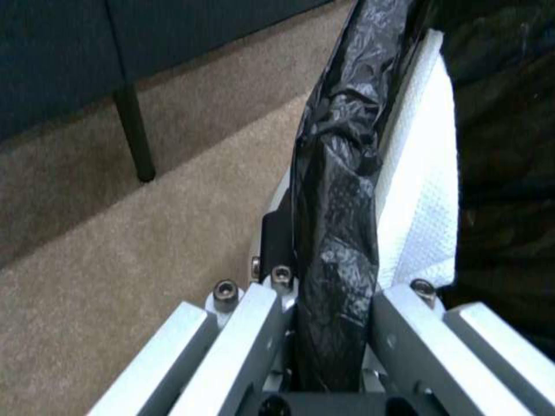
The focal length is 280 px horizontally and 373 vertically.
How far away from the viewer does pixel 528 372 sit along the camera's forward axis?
0.06 m

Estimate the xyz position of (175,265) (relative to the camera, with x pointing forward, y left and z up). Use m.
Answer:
(0.421, 0.151, -0.066)

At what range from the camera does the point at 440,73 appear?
13.3 centimetres

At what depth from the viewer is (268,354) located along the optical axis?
0.08m

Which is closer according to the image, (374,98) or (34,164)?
(374,98)

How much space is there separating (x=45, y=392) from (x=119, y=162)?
0.25 metres

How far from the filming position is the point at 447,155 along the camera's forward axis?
137 millimetres

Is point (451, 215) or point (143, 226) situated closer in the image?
point (451, 215)

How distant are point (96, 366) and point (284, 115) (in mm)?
435

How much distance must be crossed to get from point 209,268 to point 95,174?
8.14 inches

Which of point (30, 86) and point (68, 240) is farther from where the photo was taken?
point (68, 240)

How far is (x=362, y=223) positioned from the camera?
0.09 meters

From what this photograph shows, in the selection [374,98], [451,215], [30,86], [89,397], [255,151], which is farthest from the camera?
[255,151]

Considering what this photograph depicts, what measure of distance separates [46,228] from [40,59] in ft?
0.82

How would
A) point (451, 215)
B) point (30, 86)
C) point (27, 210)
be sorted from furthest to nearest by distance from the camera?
1. point (27, 210)
2. point (30, 86)
3. point (451, 215)

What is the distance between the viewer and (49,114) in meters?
0.24

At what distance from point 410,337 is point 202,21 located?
0.939 feet

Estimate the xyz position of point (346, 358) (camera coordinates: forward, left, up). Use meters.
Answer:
(0.089, -0.023, -0.036)

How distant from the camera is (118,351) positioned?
37.0 cm

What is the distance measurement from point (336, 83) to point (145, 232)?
39.0 centimetres

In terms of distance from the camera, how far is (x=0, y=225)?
37.7cm

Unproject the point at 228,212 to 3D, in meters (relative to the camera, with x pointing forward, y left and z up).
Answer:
(0.469, 0.079, -0.006)

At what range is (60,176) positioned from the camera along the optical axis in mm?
415
